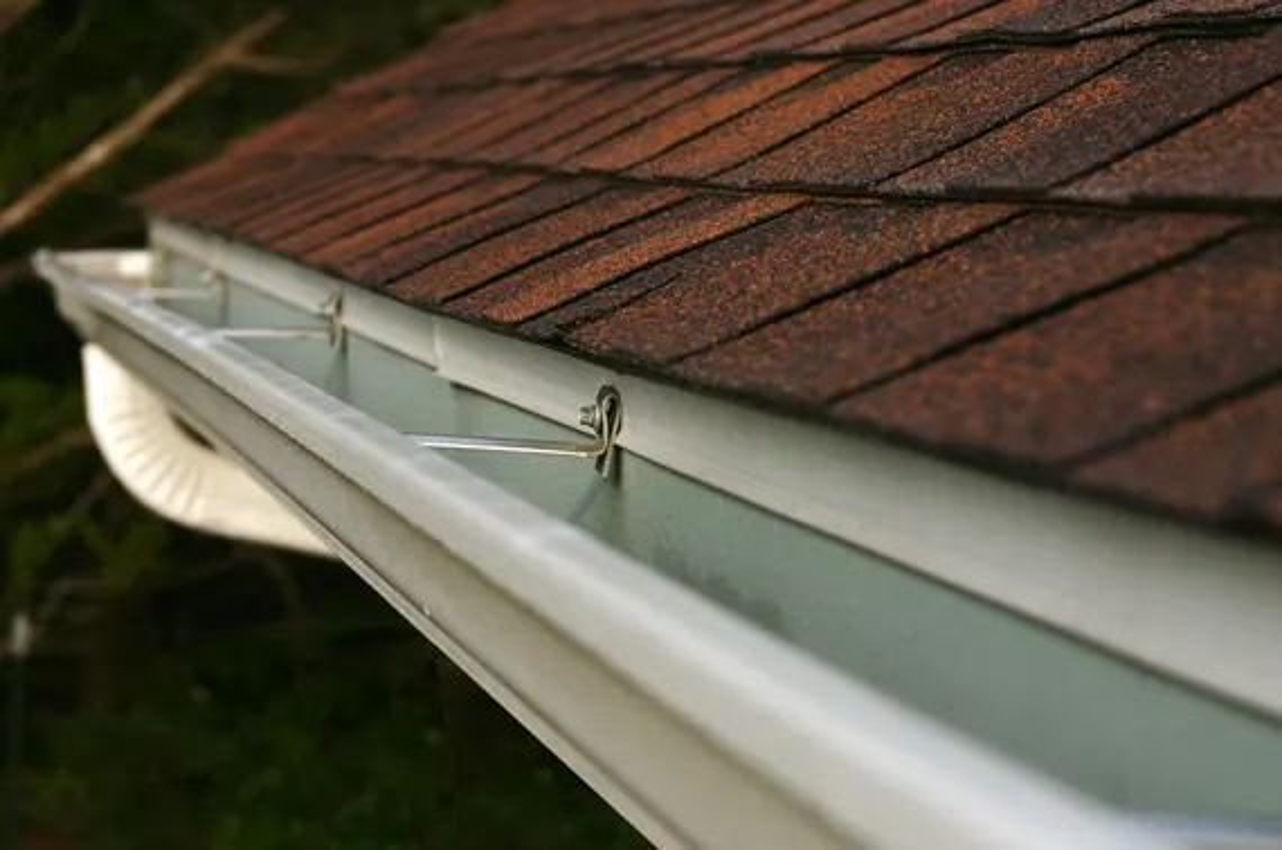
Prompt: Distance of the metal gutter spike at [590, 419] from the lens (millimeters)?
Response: 1215 millimeters

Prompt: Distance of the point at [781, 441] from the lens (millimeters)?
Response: 1031 millimeters

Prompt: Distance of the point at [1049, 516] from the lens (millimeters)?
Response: 888 millimeters

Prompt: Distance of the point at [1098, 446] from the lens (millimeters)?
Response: 847 millimeters

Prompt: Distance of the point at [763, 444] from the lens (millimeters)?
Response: 1046 millimeters

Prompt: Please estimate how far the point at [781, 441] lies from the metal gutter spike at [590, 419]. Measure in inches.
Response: 8 inches

